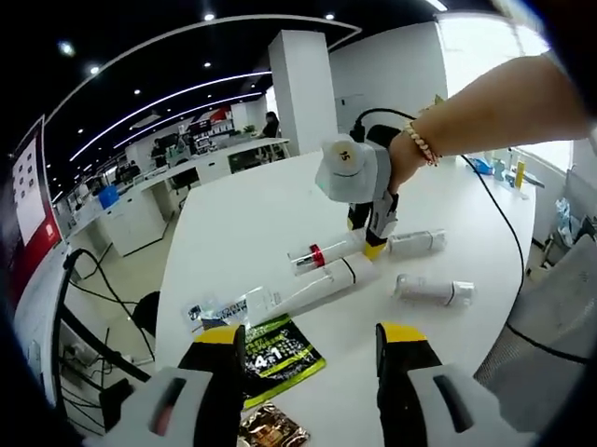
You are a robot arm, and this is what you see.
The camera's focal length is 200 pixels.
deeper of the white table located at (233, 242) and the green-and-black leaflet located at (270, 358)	the white table
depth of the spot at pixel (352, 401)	14.4 centimeters
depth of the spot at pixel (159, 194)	236.7 centimeters
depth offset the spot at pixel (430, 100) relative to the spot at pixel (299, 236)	122.3 centimeters
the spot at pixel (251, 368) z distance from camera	18.6 centimeters
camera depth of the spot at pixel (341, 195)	20.2 centimeters
